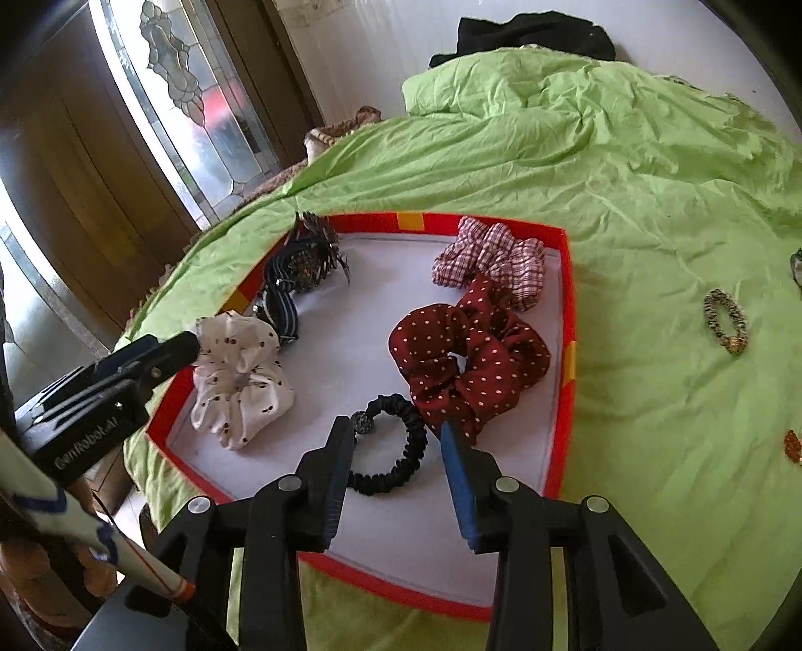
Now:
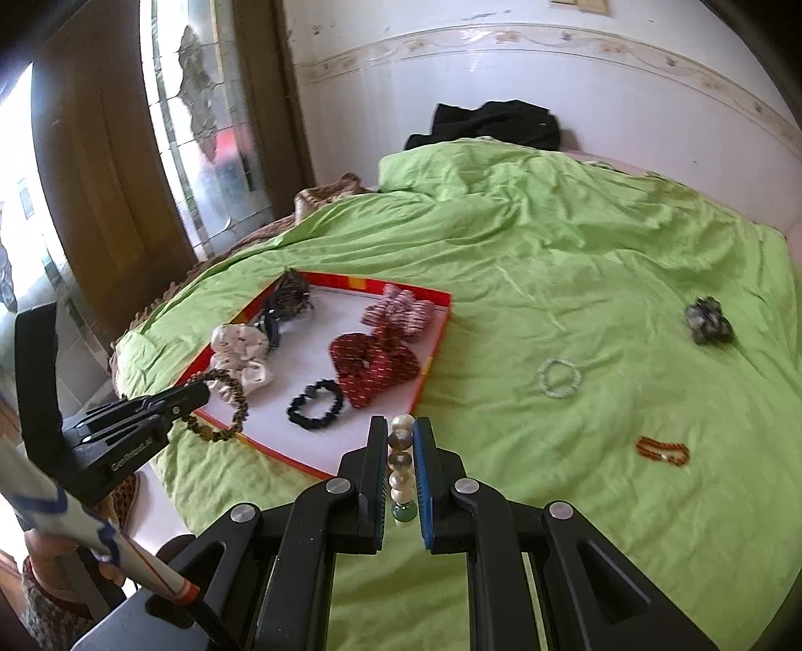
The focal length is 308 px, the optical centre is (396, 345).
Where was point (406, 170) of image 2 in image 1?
[439, 88]
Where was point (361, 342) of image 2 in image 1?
[447, 323]
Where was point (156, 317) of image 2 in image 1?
[146, 313]
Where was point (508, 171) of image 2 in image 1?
[569, 80]
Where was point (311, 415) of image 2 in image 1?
[371, 470]
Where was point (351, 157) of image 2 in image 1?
[365, 96]
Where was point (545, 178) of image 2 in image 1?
[618, 88]
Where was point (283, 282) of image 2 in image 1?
[295, 235]
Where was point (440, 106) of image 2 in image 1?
[463, 20]
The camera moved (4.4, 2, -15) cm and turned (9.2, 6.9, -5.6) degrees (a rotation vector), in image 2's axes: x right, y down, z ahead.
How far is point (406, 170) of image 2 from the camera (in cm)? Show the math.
In image 1: (439, 88)
Lens distortion: too large to triangulate
Depth by eye ≈ 66.0 cm
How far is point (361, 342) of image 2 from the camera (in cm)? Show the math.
In image 1: (447, 323)
Lens distortion: small
Without the rotation = (447, 323) rotated by (-9.2, -6.9, 5.6) degrees = (409, 376)
Disparity in x = 409 - 361 = 48 px
Pixels from centre = 409 - 396 = 13 px
Depth = (focal length · move right - pixels from centre · move ahead) / disparity = (308 · 4.4 - 13 · (-15)) / 48 = (1355.2 - (-195)) / 48 = 1550.2 / 48 = 32.3 cm
